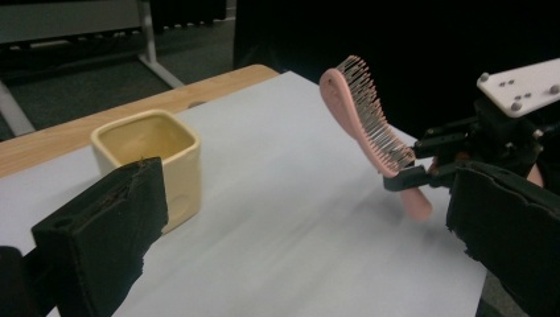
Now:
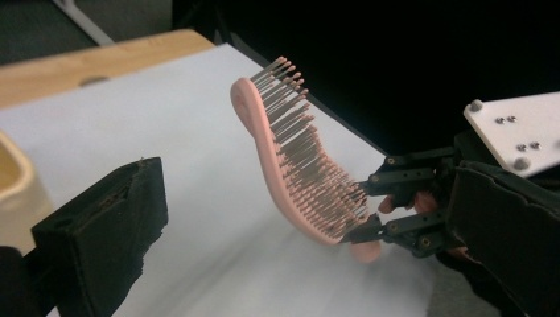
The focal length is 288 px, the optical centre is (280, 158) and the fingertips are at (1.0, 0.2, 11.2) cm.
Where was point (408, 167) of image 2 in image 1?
[445, 133]
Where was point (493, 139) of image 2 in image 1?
[498, 96]
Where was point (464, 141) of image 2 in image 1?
[481, 105]
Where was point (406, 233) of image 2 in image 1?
[445, 176]
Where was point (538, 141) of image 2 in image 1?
[530, 93]
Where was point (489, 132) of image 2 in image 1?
[495, 93]
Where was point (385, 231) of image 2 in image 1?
[429, 177]
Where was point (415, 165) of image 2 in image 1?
[450, 132]
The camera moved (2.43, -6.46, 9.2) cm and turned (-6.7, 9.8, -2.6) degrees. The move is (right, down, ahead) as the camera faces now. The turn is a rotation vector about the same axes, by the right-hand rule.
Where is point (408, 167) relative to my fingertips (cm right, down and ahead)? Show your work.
Same point in image 1: (445, 133)
Lens distortion: small
Without the rotation = (445, 133) rotated by (6.7, -9.8, 2.6) degrees = (388, 108)
Shift in y = 108 - 167 = -59 px
Pixels from centre = 108 - 158 = -50 px
Depth = (focal length · move down - pixels from centre · move ahead) / shift = (288 · (-6.46) - (-50) · 9.2) / (-59) = (-1860.48 - (-460)) / (-59) = -1400.48 / (-59) = 23.7 cm
Right of the camera ≈ 10.7 cm
Down from the camera ≈ 0.7 cm
From the fingertips = (right, down, depth) - fingertips = (10.7, 0.7, 23.7) - (1.0, 0.2, 11.2) = (9.7, 0.5, 12.5) cm
Between the fingers? no
